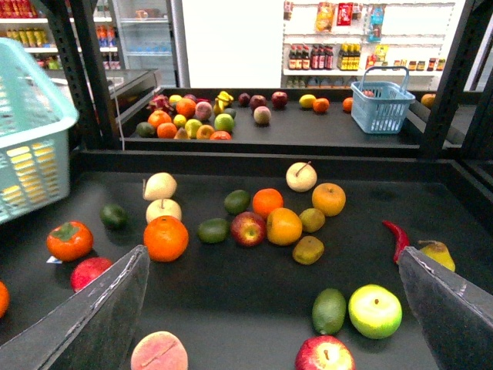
### Vertical misalignment, gripper frame, to the red apple: how much and which way? (Unit: mm)
down 348 millimeters

### In this wrist-cam shot, is the red apple right of the fingers? Write 1 for yes and 0 for no.
1

### Moving forward 85 millimeters along where it's aimed, does the hand stay short of the red apple? Write 1 for yes and 0 for no.
1

